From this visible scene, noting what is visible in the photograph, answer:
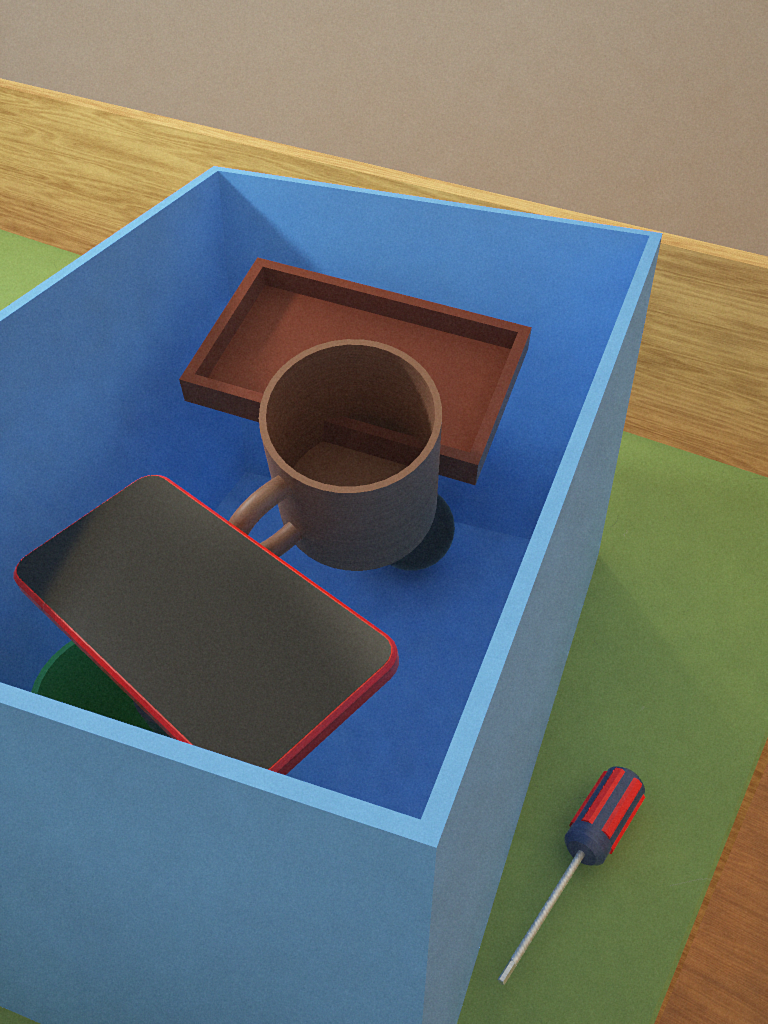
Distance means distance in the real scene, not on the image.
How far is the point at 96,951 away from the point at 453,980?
4.92 inches

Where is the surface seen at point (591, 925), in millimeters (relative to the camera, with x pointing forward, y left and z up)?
(442, -94, -187)

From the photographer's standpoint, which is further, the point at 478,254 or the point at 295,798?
the point at 478,254

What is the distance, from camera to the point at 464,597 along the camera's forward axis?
23.77 inches

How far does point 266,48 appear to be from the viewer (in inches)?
91.91

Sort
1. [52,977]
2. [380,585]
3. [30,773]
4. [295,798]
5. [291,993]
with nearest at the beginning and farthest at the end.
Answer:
1. [295,798]
2. [30,773]
3. [291,993]
4. [52,977]
5. [380,585]

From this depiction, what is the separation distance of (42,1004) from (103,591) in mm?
169

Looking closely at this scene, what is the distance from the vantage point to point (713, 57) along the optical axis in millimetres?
2445

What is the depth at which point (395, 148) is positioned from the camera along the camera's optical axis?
2511 millimetres

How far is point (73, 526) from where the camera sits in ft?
1.340

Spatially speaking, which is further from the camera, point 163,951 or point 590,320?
point 590,320

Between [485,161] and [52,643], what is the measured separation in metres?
2.307

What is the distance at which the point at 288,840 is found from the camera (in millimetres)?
247

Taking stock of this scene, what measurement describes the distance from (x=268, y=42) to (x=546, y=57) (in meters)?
0.681

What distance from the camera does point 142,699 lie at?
0.340 meters

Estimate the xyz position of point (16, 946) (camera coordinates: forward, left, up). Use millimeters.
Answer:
(361, 136, -161)

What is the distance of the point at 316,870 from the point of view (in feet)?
0.823
